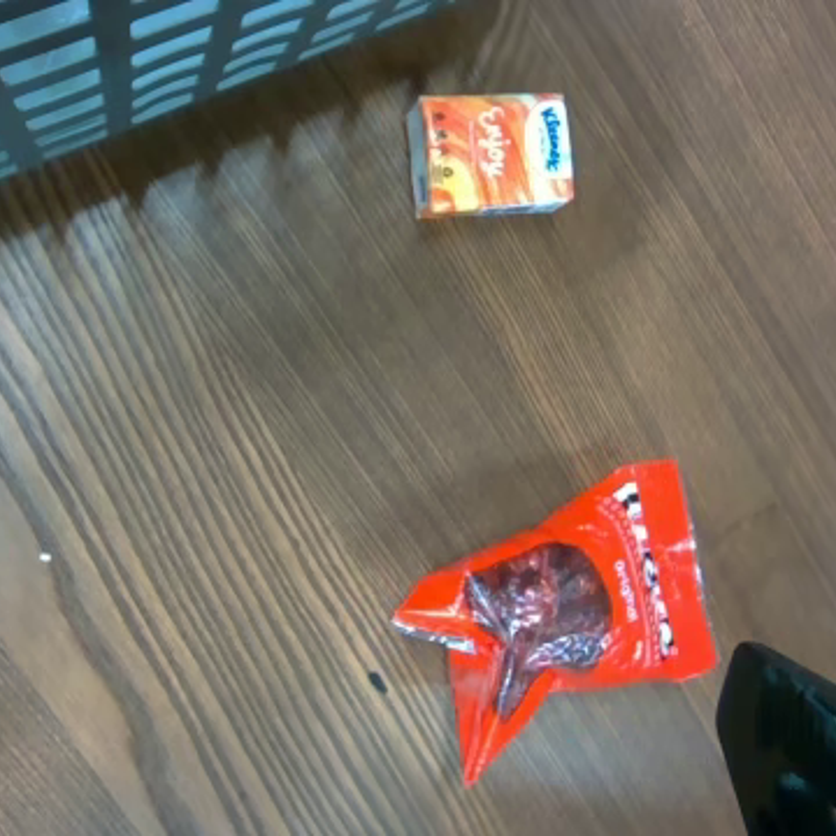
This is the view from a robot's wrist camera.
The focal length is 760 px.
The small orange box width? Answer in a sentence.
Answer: To grasp the small orange box, the gripper must open about 0.052 m.
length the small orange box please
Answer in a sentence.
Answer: Along its longest axis, the small orange box measures 0.076 m.
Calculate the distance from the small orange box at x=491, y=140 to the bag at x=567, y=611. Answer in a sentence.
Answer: A straight line from the small orange box at x=491, y=140 to the bag at x=567, y=611 would be 0.218 m long.
